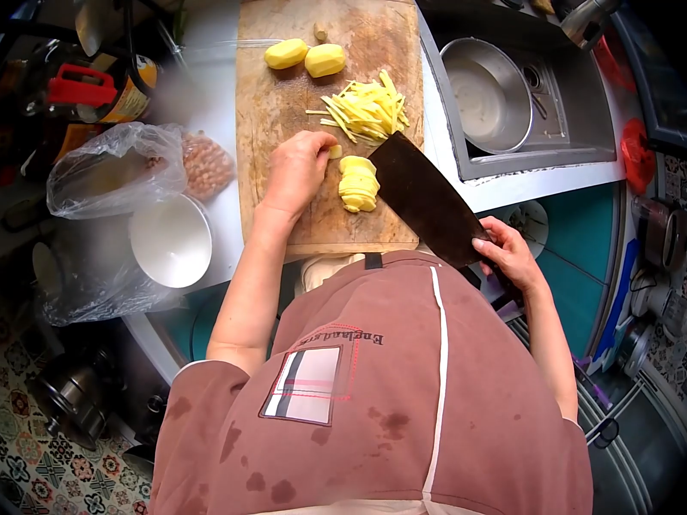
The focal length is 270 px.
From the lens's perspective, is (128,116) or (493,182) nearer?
(128,116)

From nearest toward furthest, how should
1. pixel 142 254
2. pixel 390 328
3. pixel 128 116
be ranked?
pixel 390 328
pixel 128 116
pixel 142 254

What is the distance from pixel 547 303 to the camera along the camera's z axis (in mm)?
284

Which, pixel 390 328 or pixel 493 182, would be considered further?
pixel 493 182

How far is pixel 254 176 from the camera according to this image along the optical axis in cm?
36.1

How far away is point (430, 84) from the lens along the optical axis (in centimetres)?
35.5

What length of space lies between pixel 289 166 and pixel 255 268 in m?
0.124

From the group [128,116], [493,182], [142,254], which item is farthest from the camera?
[493,182]

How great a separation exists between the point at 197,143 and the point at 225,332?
29.4 cm

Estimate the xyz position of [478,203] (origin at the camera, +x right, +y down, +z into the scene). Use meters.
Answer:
(0.250, -0.101, 0.437)

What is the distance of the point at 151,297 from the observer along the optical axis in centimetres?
38.2

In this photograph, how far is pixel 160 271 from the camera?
0.341 metres

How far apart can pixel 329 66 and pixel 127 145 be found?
26.7cm

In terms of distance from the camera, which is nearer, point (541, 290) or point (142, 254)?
point (541, 290)

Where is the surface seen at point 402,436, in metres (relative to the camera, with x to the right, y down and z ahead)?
(0.038, 0.109, 0.132)

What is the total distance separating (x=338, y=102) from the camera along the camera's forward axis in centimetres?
32.2

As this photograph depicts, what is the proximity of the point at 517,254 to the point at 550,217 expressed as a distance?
1039mm

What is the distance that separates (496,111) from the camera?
1.757 feet

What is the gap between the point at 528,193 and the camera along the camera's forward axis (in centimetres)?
43.7

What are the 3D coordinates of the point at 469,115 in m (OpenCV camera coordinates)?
(0.331, -0.371, 0.559)

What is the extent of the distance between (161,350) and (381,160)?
608 mm

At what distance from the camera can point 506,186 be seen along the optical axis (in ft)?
1.400

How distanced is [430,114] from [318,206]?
24.4cm
